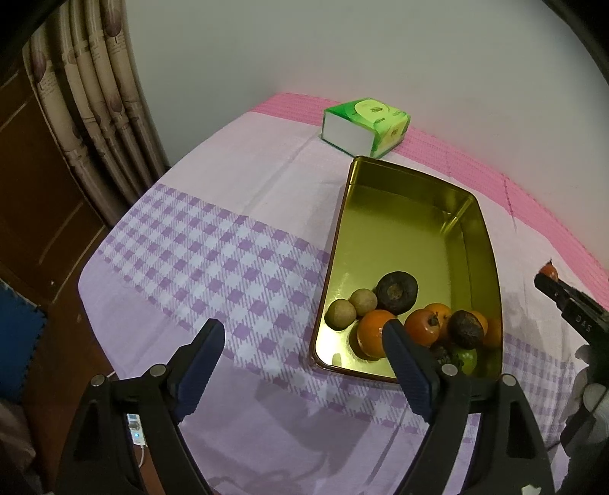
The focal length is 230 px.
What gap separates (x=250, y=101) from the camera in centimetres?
54.0

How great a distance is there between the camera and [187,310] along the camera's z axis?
20.3 cm

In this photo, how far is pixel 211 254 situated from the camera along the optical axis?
0.772 ft

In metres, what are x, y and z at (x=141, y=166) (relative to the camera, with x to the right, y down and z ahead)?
(-0.725, -0.417, 0.811)

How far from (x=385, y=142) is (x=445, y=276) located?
21.7cm

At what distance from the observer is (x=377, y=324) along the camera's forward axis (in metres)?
0.172

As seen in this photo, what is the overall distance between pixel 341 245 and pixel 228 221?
13.0cm

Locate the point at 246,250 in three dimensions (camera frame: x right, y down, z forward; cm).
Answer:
(-5.8, -0.9, 23.8)

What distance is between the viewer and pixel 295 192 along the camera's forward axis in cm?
28.5

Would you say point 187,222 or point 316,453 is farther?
point 187,222

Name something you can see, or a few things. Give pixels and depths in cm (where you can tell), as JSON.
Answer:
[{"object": "green tissue box", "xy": [365, 126], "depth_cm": 28.4}, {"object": "red tomato", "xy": [423, 327], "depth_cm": 16.1}, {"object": "curtain", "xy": [99, 99]}, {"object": "tin", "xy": [403, 213], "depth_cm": 27.6}]

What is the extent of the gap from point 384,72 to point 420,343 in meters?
0.498

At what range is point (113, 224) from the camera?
793 millimetres

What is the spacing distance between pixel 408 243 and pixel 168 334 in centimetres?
27.4

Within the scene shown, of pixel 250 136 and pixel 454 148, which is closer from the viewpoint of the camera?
pixel 250 136

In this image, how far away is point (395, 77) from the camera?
1.145 feet

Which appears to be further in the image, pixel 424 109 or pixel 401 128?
pixel 424 109

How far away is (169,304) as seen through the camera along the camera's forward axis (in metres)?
0.205
